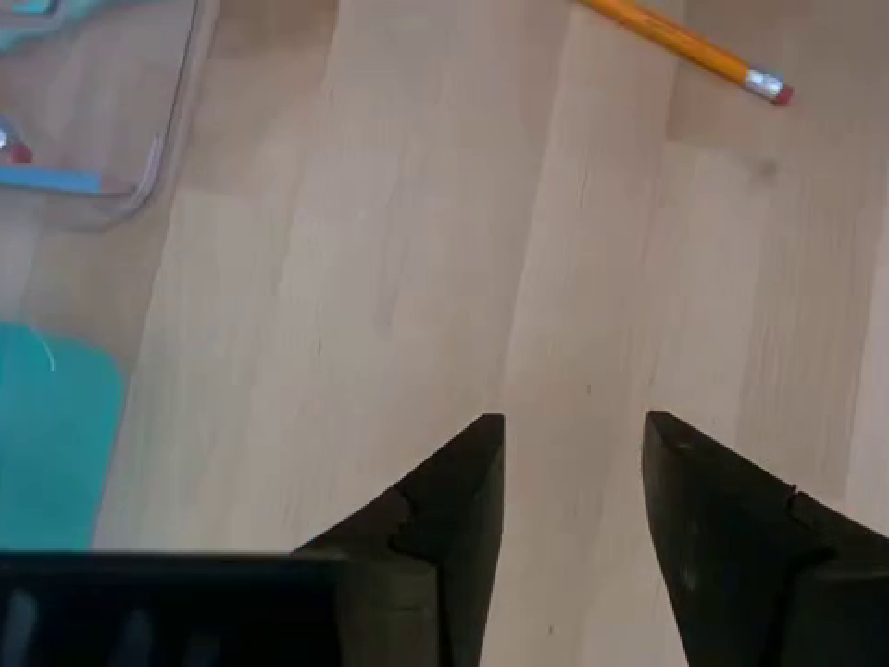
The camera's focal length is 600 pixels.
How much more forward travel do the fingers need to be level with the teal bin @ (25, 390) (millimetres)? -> Approx. 62 millimetres.
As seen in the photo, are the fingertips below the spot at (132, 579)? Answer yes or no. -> No.
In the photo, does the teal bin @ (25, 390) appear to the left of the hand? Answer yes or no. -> Yes.
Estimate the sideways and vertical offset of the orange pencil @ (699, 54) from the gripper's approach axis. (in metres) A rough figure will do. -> 0.06 metres to the right / 0.08 metres up.
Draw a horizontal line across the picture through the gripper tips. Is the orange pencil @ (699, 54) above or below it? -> Above.
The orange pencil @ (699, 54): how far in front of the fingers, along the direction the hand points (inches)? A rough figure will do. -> Approx. 7 inches.
